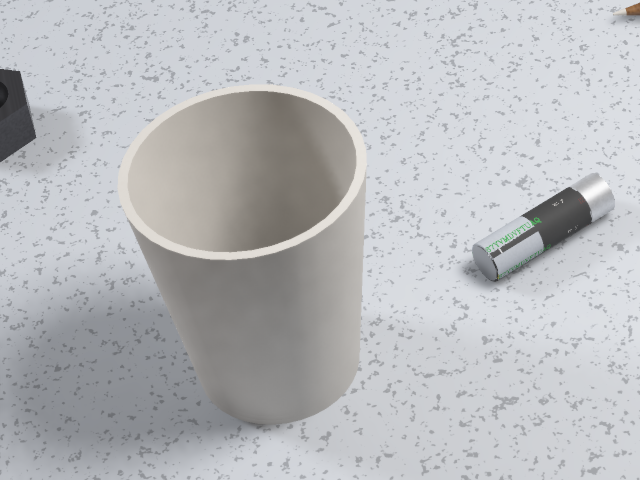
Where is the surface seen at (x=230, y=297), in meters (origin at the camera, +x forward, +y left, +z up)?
(0.676, 0.026, -0.017)

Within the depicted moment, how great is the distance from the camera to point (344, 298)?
0.700m

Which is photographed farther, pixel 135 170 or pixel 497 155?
pixel 497 155

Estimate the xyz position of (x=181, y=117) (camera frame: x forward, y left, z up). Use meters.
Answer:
(0.710, 0.042, 0.037)

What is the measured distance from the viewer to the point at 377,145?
0.814 metres

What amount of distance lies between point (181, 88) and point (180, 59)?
1.6cm

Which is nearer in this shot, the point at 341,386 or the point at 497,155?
the point at 341,386

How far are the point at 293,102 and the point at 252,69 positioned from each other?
14.4cm

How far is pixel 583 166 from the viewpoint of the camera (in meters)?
0.795

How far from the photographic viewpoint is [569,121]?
812 mm

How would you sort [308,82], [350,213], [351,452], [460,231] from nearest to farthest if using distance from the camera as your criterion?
[350,213] < [351,452] < [460,231] < [308,82]

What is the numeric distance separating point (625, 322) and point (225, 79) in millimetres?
189

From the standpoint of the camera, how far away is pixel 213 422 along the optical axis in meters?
0.734

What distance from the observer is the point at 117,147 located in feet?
2.721

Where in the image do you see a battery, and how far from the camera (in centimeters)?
(543, 227), 75.9 centimeters

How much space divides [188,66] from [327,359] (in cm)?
18.2

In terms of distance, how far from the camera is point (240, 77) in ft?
2.783

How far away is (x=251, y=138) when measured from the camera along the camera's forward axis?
0.722 metres
